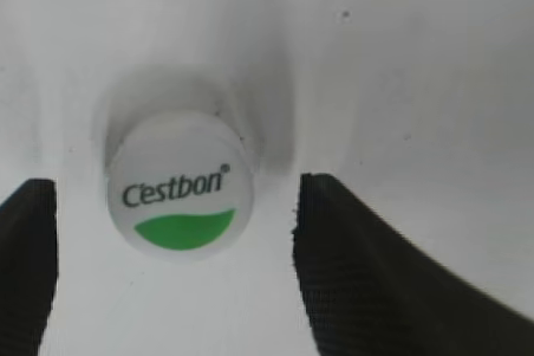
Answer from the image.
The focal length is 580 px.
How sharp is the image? Slightly blurry and low resolution
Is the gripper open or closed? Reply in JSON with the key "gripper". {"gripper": "open"}
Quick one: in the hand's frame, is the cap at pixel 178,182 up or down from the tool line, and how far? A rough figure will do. Up 10 millimeters.
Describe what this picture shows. A round white cap with the word C'estbon and a green shape on it sits on a pale surface between two dark gripper fingers.
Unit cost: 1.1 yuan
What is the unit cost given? The unit cost is 1.1 yuan.
